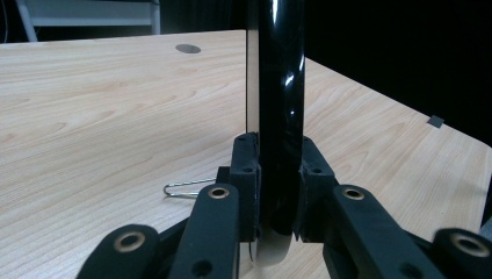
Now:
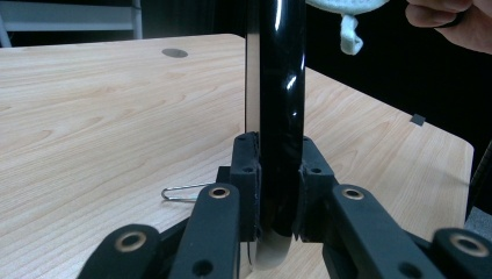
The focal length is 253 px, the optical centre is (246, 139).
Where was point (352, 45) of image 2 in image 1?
moved
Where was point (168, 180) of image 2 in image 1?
[174, 175]
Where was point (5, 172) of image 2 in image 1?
[21, 161]
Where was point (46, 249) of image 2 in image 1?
[55, 236]
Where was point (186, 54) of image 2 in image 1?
[199, 50]
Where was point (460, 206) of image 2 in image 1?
[475, 214]
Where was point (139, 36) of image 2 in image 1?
[157, 31]
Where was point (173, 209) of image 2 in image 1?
[175, 204]
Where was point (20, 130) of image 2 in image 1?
[37, 122]
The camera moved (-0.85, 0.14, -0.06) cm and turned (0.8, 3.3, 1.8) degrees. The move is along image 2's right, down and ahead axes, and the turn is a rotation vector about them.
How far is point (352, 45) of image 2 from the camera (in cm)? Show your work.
Match in image 1: it moved, so can't triangulate
Depth by eye ≈ 17.4 cm
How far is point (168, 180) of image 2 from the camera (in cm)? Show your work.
Match in image 1: (174, 175)
Lens distortion: small
With the camera's turn undone = (174, 175) rotated by (-0.8, -3.3, -1.8) degrees = (159, 182)
Shift in x = 159 - 168 = -9 px, too small to triangulate
Depth by eye ≈ 23.4 cm
